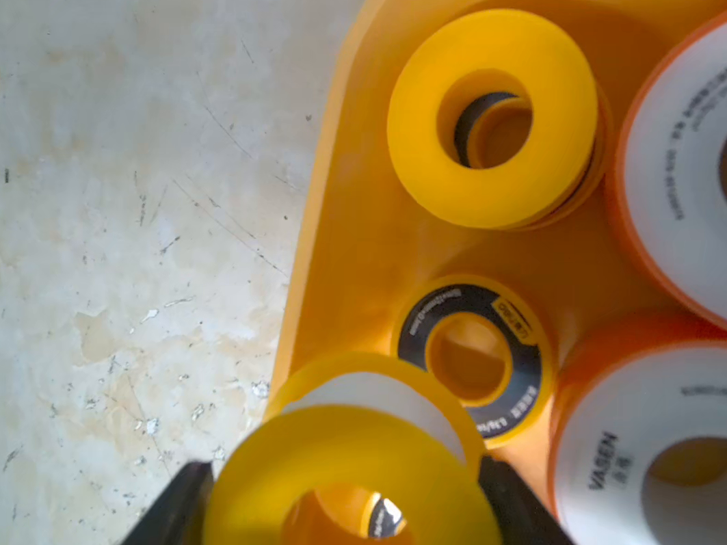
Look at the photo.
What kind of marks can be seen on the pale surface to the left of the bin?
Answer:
The pale surface has dark scratches, chips and stains.
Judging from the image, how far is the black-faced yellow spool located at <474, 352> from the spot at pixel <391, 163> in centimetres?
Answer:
Approximately 6.8 centimetres
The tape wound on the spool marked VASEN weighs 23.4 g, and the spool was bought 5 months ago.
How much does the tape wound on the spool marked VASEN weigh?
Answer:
The tape on the spool marked VASEN weighs 23.4 g.
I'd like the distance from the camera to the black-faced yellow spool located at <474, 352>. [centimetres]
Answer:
Approximately 16.7 centimetres
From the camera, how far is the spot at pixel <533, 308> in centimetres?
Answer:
Approximately 16.7 centimetres
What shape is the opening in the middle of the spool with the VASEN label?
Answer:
The opening is round.
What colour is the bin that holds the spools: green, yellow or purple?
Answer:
Yellow
